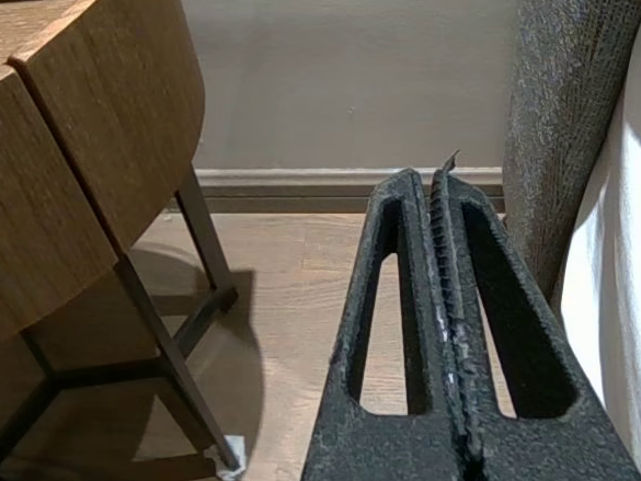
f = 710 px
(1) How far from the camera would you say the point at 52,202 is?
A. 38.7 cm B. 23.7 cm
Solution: A.
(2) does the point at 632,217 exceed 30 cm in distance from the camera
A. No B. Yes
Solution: B.
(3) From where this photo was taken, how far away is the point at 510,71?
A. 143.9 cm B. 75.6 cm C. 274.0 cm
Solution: B.
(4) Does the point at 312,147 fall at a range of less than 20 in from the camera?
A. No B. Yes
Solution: A.
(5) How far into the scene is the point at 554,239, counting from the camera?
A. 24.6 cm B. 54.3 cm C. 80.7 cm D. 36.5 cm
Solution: B.
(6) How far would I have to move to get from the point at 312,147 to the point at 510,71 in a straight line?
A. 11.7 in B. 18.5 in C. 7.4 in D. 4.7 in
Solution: A.
